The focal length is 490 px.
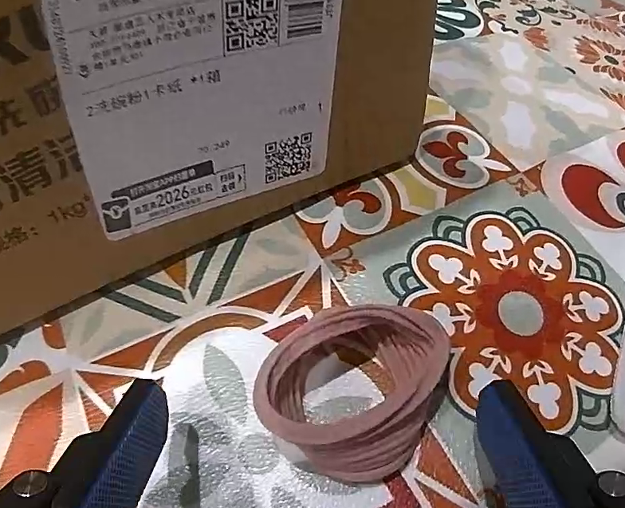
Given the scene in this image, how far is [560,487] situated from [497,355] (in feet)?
0.224

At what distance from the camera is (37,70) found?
0.297ft

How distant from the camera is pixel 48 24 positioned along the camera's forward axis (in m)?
0.085

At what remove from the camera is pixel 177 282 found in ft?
0.518

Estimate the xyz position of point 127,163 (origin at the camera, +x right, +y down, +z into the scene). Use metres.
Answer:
(-0.049, -0.024, 0.122)

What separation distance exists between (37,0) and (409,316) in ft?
0.388

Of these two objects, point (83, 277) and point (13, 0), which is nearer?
point (13, 0)

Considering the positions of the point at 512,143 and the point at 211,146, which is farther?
the point at 512,143

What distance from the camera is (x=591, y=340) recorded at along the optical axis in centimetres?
13.7

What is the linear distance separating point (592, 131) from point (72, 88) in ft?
0.703

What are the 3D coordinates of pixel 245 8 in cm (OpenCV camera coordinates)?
(-1.6, -5.9, 10.6)

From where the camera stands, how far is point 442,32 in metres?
0.255

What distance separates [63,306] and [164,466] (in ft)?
0.225

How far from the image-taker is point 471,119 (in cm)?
20.4

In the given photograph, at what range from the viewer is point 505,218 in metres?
0.168

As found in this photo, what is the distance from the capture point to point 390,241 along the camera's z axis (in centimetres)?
16.5
